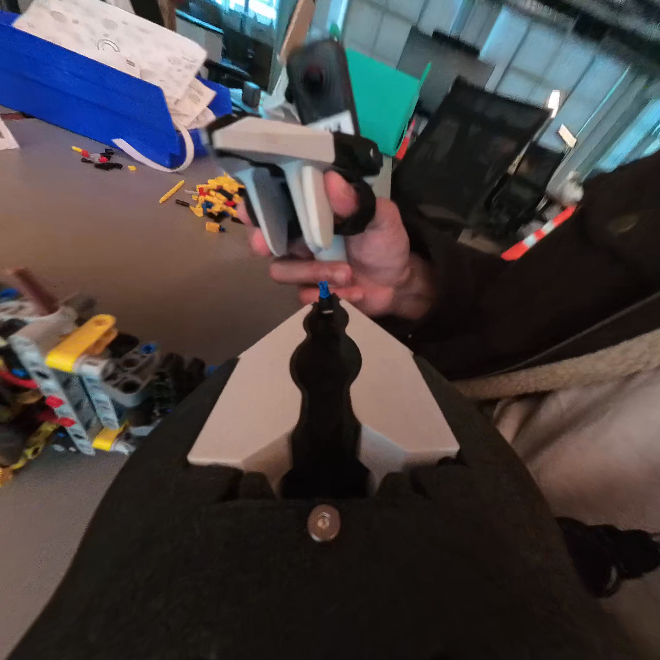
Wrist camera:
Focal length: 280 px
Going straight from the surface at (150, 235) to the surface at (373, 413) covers 33.4 cm.
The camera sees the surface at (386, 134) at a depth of 115.7 cm.
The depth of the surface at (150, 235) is 30.3 cm.
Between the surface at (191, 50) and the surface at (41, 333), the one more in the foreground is the surface at (41, 333).
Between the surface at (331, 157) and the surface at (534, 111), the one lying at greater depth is the surface at (534, 111).
